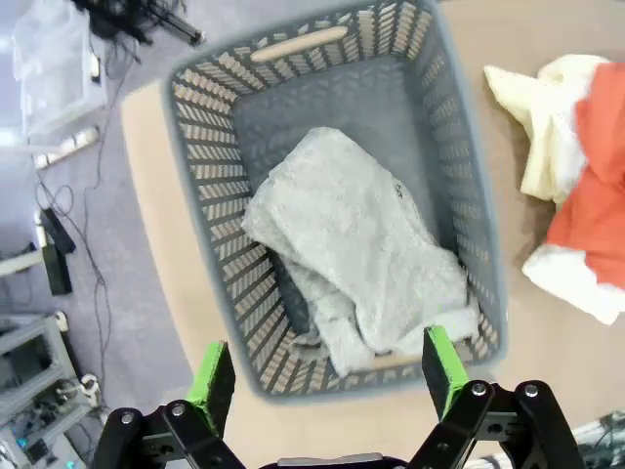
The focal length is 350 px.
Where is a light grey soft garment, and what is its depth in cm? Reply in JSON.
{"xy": [374, 277], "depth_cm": 28.9}
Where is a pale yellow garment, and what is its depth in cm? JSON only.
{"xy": [541, 102], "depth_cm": 26.6}
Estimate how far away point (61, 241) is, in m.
1.45
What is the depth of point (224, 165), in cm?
32.6
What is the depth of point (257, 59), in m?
0.27
